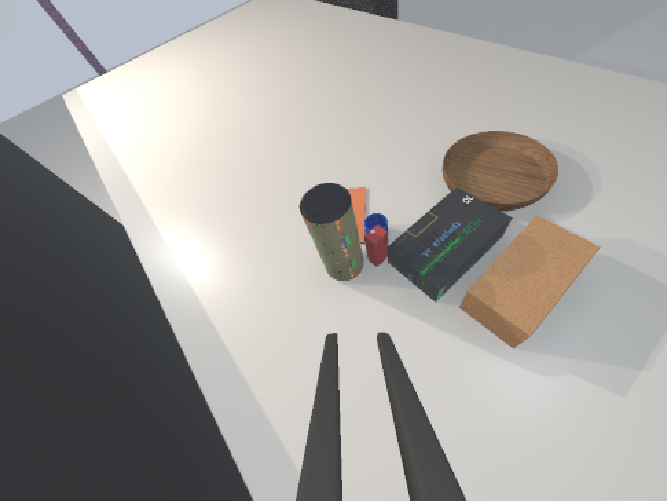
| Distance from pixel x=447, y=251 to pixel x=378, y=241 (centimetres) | 8 |
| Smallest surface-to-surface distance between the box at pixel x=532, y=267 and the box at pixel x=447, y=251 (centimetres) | 2 |
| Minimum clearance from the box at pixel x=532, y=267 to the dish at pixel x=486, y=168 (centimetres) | 4 |
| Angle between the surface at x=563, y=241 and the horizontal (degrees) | 0 |
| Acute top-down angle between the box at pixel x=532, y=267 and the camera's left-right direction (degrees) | 42 |
